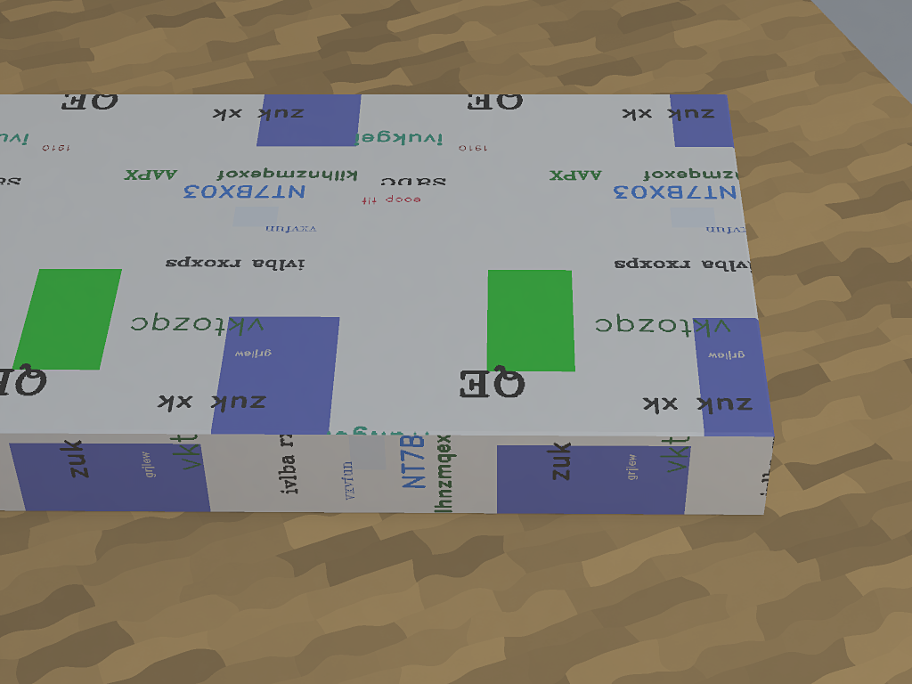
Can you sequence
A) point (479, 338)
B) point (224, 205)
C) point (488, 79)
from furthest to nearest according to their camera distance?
point (488, 79) → point (224, 205) → point (479, 338)

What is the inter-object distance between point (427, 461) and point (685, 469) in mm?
71

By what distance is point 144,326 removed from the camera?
553mm

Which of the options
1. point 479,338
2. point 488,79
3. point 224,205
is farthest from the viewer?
point 488,79

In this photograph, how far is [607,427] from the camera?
52.1cm

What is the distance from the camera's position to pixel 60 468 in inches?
20.97

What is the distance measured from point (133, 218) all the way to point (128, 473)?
0.305ft

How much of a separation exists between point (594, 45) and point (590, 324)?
19.2 centimetres

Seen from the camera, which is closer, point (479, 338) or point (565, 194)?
point (479, 338)

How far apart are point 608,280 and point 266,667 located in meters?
0.152

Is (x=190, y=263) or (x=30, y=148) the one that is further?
(x=30, y=148)

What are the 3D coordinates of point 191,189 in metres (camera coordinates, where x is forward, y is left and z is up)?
(0.599, 0.082, 0.048)

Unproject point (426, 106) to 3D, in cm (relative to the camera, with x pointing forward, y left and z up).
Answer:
(62.9, 1.0, 7.7)

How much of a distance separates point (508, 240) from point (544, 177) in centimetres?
3.2

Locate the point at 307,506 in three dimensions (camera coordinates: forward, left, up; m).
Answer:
(0.541, 0.042, -0.046)

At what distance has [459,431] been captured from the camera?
52.0 centimetres

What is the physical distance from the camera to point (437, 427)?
52.1cm

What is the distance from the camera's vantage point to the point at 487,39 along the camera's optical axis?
0.715 m

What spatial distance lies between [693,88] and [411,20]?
0.112 meters

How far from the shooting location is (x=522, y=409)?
52.6 cm

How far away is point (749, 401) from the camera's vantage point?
1.729 ft

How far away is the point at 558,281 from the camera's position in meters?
0.564
